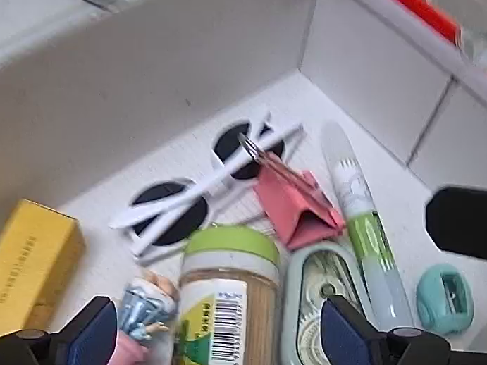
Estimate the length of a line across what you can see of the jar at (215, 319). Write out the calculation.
Real size ≈ 4.2 cm
Endpoints: (177, 315), (274, 327)
Size in pixels = √((274 - 177)² + (327 - 315)²) = 98 px
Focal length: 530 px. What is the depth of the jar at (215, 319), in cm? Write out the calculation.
Depth = focal length · real size / size in pixels = 530 · 4.2 / 98 = 22.7 cm
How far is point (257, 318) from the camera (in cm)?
21.8
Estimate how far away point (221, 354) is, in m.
0.21
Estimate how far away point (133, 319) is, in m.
0.23
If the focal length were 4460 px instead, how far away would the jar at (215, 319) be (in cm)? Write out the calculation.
Depth = focal length · real size / size in pixels = 4460 · 4.2 / 98 = 191.1 cm
